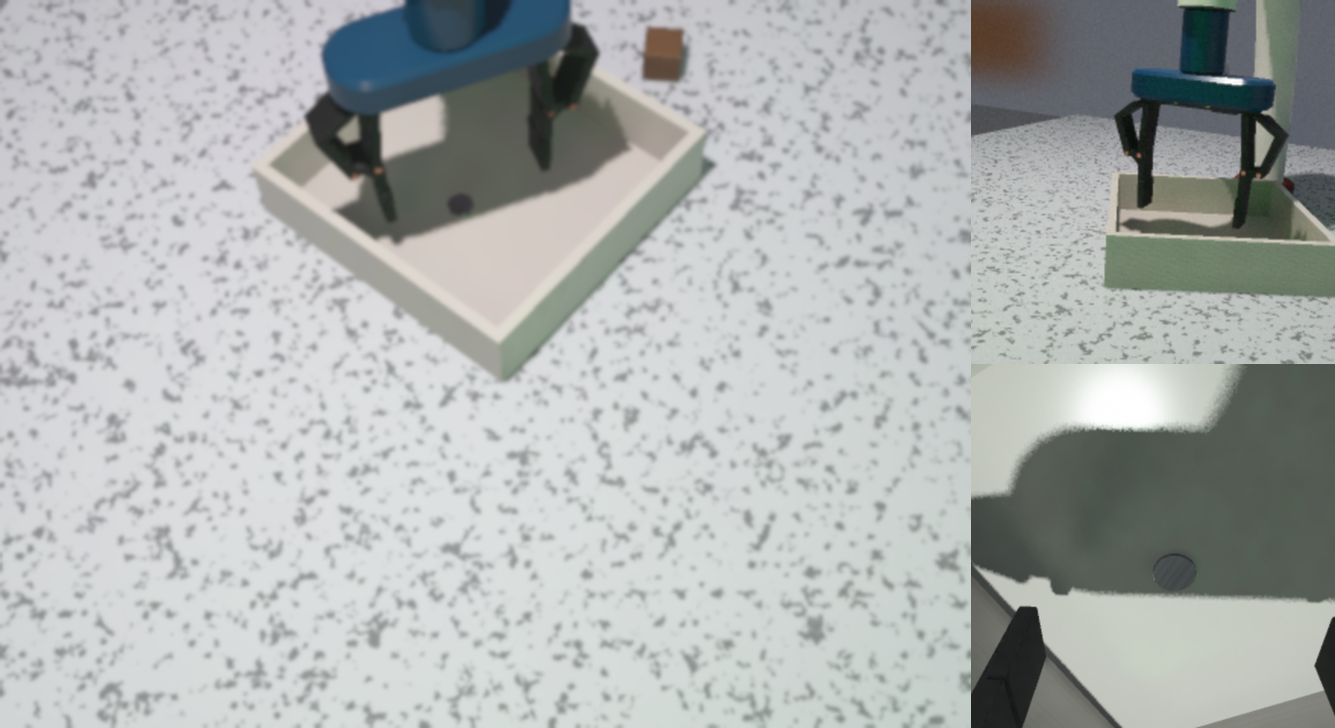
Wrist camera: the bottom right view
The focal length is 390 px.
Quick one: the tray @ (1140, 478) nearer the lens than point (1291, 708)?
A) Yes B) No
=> A) Yes
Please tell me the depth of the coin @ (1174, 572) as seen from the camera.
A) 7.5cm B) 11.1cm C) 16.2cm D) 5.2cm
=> C) 16.2cm
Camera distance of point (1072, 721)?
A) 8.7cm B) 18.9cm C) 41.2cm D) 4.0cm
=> B) 18.9cm
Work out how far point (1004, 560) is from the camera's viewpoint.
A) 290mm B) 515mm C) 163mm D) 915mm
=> C) 163mm
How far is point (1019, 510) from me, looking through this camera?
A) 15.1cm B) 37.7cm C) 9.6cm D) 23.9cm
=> A) 15.1cm
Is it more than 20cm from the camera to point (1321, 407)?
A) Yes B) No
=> B) No
